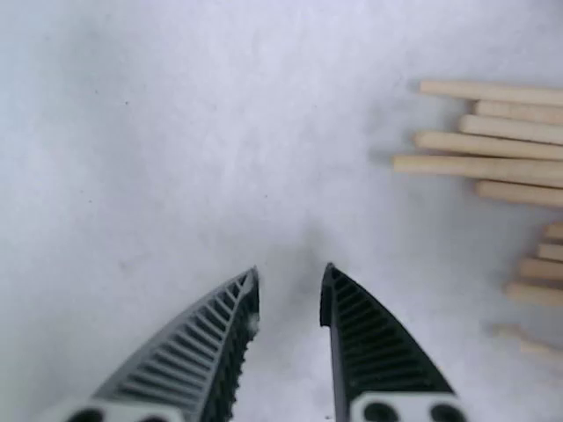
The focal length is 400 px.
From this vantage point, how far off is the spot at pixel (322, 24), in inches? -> ~6.1 inches
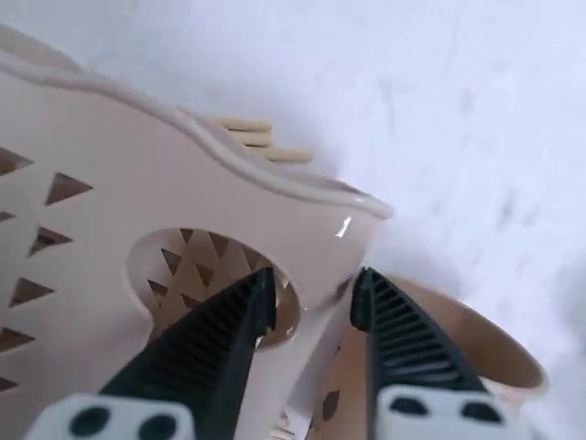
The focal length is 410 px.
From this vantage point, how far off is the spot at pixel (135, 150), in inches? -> ~4.2 inches
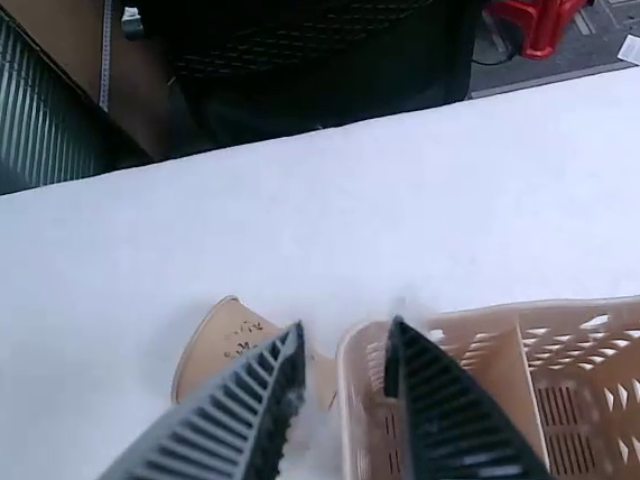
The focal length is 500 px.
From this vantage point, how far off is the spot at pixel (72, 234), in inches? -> ~16.9 inches
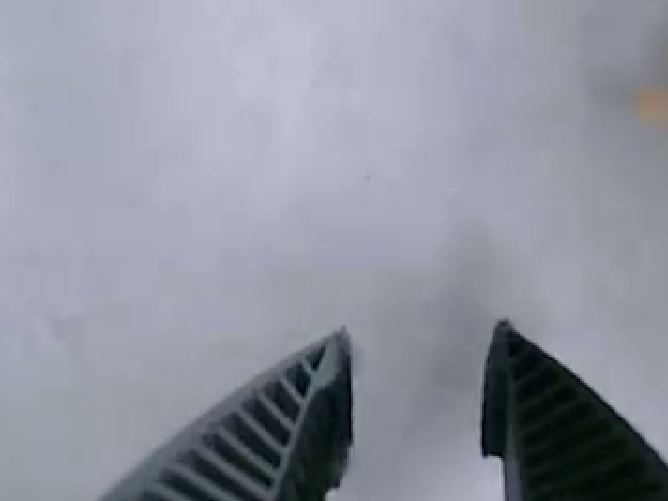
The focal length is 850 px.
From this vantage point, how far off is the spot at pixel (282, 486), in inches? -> ~4.3 inches
